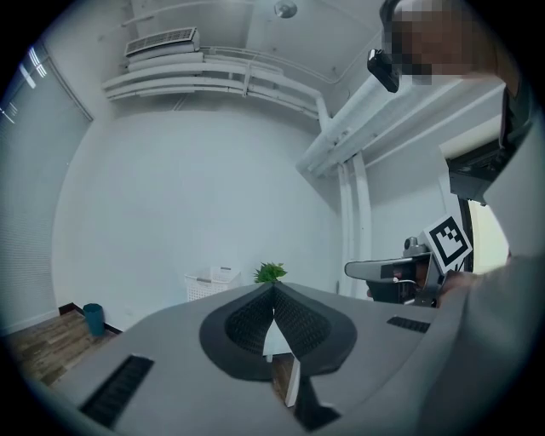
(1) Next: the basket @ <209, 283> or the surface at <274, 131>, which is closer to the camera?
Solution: The basket @ <209, 283>.
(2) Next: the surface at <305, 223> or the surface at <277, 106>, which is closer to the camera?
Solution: The surface at <305, 223>.
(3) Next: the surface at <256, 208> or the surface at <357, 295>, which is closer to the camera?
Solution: The surface at <357, 295>.
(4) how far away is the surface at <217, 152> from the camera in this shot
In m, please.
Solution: 1.170 m.
